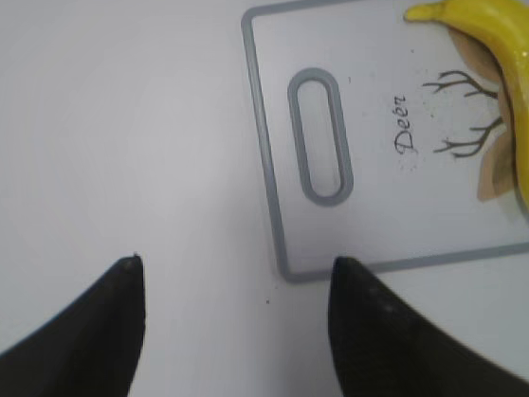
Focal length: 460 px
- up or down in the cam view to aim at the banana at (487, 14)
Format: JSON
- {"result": "up"}
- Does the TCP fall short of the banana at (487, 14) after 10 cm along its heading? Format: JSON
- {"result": true}
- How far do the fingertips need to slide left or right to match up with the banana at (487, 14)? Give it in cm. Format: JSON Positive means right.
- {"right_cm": 18.2}
